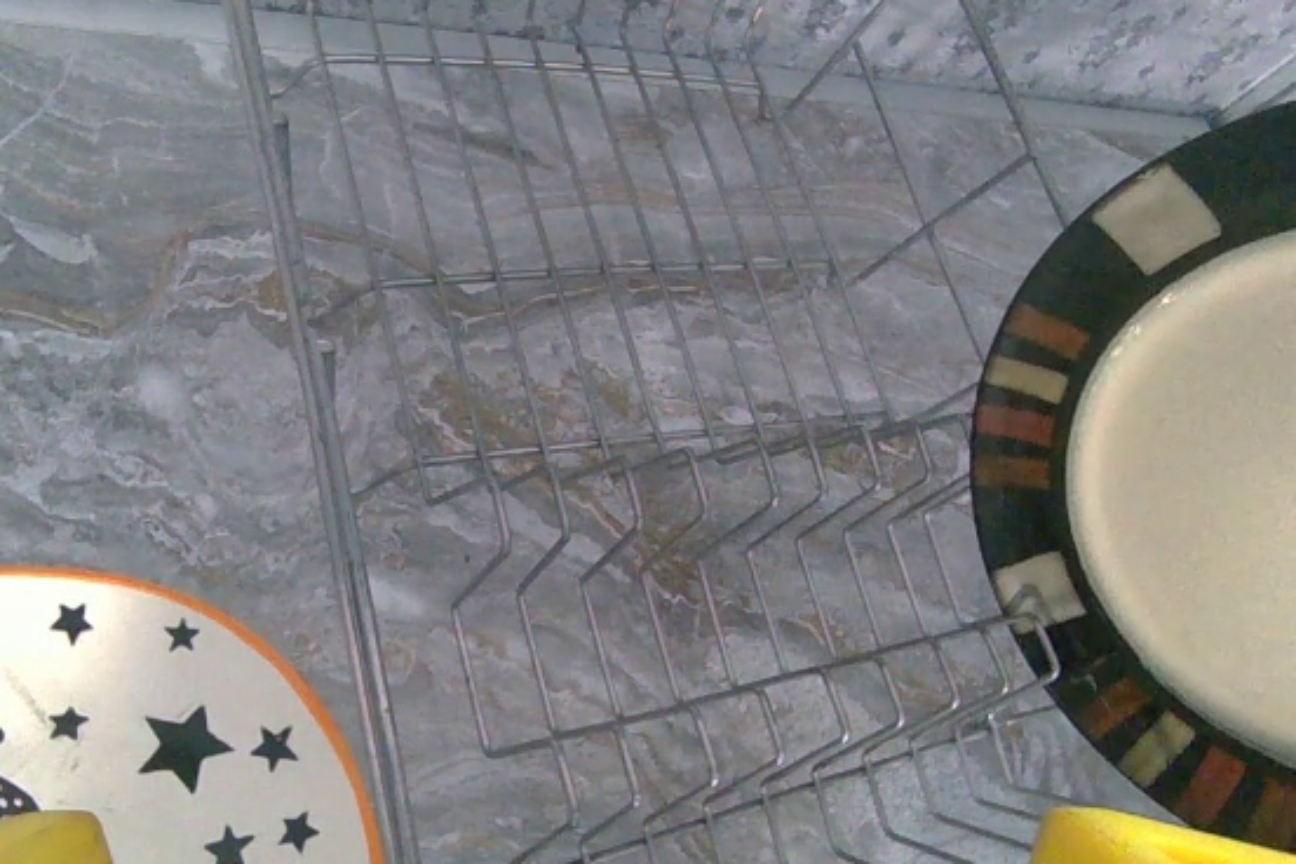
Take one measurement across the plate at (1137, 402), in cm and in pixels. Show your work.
Physical size ≈ 20.1 cm
Opposite edges: (1134, 177), (1134, 780)
Apparent size = 780 - 177 = 603 px
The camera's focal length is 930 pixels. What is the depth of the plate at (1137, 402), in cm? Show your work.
Depth = focal length · physical size / apparent size = 930 · 20.1 / 603 = 31.0 cm
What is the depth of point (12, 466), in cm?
31.2
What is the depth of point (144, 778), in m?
0.286
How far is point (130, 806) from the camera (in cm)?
28.3
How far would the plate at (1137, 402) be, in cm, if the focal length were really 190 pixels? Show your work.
Depth = focal length · physical size / apparent size = 190 · 20.1 / 603 = 6.3 cm
